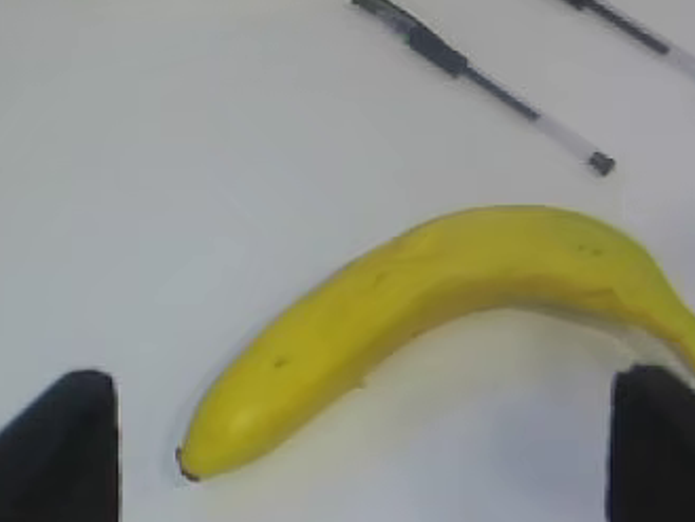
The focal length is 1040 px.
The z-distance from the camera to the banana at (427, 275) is 0.385 m.
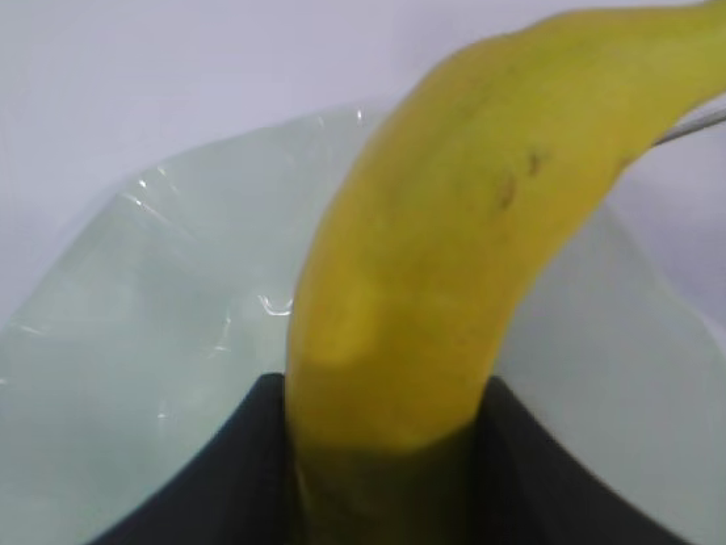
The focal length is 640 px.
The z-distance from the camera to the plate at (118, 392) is 0.229 m.
